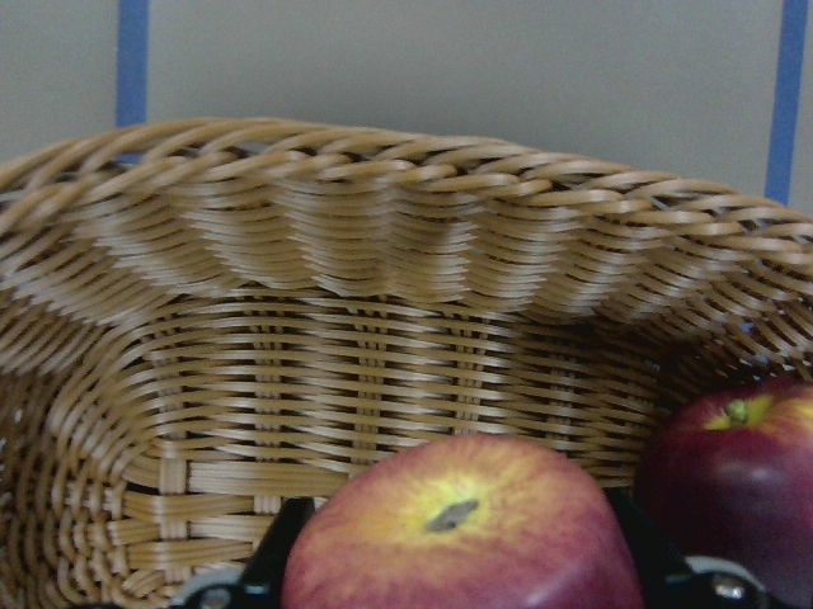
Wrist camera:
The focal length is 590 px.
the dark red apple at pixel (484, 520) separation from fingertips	1.1 in
